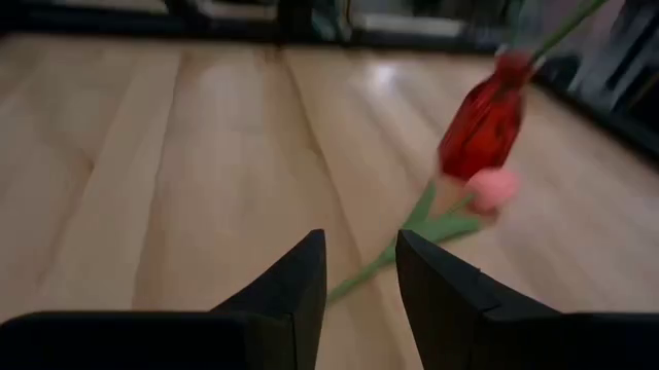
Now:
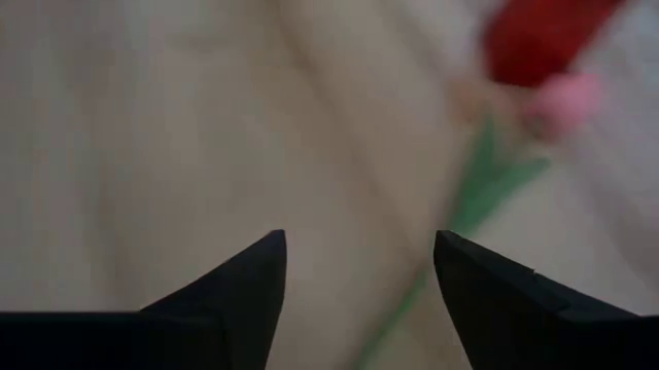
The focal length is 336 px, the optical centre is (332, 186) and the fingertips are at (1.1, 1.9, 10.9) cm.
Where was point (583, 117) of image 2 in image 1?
[500, 195]
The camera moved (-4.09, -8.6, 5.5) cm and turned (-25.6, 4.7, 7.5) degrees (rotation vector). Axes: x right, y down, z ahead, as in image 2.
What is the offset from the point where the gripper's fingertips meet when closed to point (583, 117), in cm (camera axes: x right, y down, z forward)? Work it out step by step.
Match in image 1: (500, 195)
Lens distortion: small
Without the rotation = (500, 195) rotated by (25.6, -4.7, -7.5) degrees = (472, 16)
Shift in x = 472 − 583 = -111 px
Pixels from centre = 472 − 332 = 140 px
Depth = (focal length × move right − pixels from centre × move ahead) ÷ shift = (336 × (-4.09) − 140 × 5.5) ÷ (-111) = (-1374.24 − 770) ÷ (-111) = -2144.24 ÷ (-111) = 19.3 cm
Right of the camera ≈ 14.6 cm
Down from the camera ≈ -4.0 cm
From the fingertips = (right, down, depth) − fingertips = (14.6, -4.0, 19.3) − (1.1, 1.9, 10.9) = (13.5, -5.9, 8.4) cm
Between the fingers? no
